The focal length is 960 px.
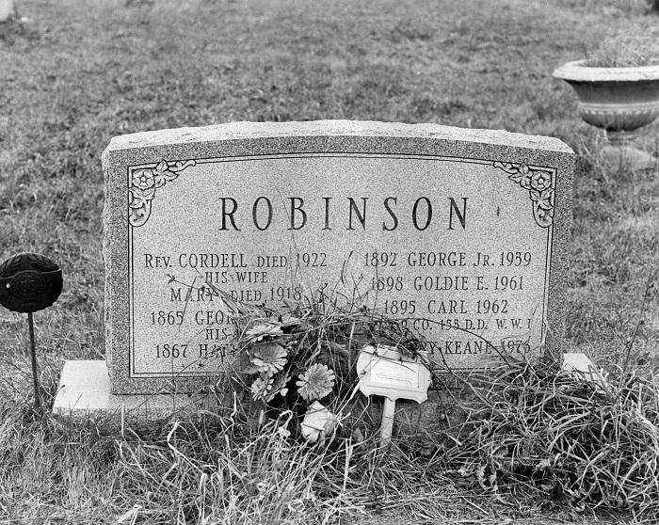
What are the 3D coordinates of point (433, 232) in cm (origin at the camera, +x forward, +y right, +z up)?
(410, 44, 13)

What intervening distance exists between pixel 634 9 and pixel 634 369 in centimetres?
962

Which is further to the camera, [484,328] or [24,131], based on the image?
[24,131]

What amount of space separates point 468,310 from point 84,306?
2423mm

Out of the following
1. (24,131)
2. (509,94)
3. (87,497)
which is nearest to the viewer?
(87,497)

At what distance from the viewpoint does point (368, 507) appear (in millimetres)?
3623

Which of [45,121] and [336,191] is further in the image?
[45,121]

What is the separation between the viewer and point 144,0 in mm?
11766

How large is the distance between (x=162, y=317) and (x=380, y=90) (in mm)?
5216

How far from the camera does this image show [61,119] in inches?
308

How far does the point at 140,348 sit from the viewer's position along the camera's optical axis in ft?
13.4

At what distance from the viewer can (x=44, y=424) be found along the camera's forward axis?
3918mm

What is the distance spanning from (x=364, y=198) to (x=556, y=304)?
992 mm

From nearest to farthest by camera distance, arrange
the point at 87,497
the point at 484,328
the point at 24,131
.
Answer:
the point at 87,497
the point at 484,328
the point at 24,131

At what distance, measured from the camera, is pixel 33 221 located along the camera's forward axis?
21.3 feet

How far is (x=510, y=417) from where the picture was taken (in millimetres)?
3883

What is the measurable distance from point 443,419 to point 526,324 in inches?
23.0

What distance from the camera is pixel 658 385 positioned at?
13.1 ft

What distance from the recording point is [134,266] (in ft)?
13.1

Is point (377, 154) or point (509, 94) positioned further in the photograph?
point (509, 94)

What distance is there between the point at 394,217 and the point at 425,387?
73cm

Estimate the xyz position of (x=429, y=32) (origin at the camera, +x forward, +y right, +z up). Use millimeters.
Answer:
(10719, 1121, 2574)

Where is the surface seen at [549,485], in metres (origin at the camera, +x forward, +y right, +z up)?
(3.69, 0.85, -0.86)
